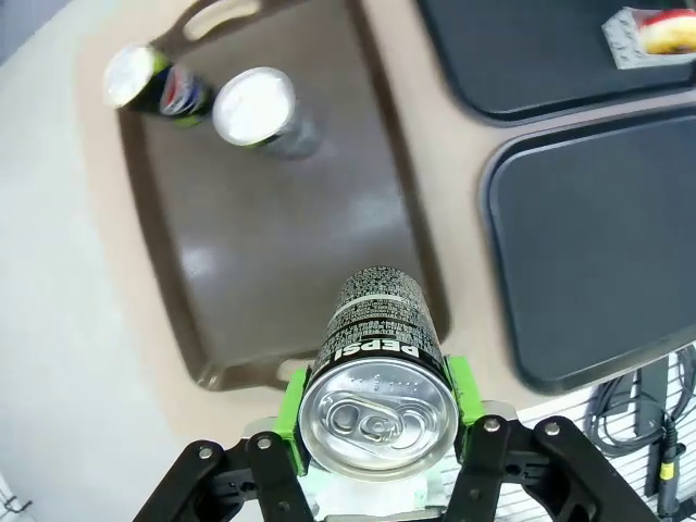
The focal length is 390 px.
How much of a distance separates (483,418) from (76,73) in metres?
0.568

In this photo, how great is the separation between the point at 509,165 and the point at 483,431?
1.006 ft

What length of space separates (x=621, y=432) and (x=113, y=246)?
32.41 inches

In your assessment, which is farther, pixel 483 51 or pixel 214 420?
pixel 214 420

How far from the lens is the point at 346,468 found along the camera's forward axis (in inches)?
4.49

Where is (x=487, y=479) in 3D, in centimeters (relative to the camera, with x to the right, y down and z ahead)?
(3.0, 4.4, 7.7)

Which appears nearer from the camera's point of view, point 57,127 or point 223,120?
point 223,120

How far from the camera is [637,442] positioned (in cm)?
53.7

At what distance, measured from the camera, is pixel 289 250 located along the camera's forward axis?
1.256ft

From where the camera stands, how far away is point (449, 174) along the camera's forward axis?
1.150 ft

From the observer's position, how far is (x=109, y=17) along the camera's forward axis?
34.5 centimetres

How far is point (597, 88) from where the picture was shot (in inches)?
12.17

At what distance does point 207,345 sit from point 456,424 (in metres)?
0.371

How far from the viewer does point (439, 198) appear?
0.356 meters

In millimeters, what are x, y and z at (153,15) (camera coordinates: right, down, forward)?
(-235, -309, 341)

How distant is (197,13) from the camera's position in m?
0.335

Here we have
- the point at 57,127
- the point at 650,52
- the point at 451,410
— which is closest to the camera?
the point at 451,410

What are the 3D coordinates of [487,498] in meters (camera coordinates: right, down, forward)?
(0.028, 0.046, 0.072)

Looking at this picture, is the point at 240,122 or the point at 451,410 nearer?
the point at 451,410

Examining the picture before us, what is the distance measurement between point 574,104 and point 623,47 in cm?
8.9

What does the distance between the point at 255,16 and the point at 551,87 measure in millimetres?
306

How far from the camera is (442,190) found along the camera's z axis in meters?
0.355

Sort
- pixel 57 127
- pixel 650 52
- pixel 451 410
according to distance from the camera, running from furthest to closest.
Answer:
1. pixel 57 127
2. pixel 650 52
3. pixel 451 410
